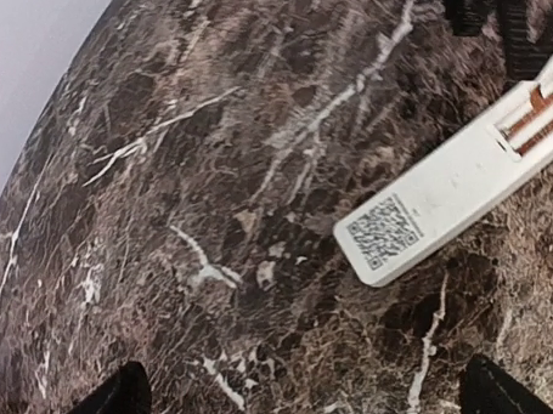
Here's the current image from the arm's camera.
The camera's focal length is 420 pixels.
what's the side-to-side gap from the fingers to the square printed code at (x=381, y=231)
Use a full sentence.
The arm's lateral step to align the jaws with the square printed code at (x=381, y=231) is 35 mm right.
